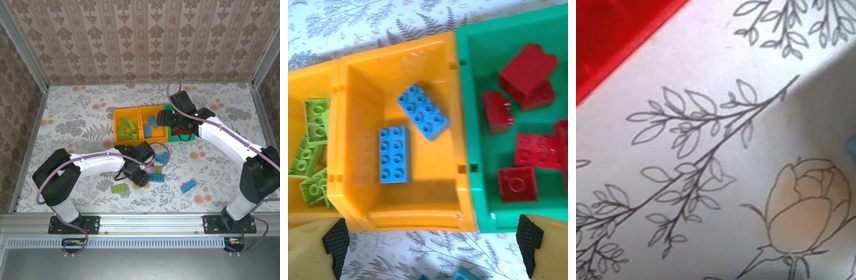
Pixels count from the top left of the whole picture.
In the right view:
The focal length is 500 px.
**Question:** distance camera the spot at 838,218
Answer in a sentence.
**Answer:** The spot at 838,218 lies at roughly 9.6 cm from the camera.

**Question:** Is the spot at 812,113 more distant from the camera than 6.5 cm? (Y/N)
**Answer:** Y

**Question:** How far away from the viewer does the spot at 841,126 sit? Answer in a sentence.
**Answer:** The distance between the lens and the spot at 841,126 is 9.3 cm.

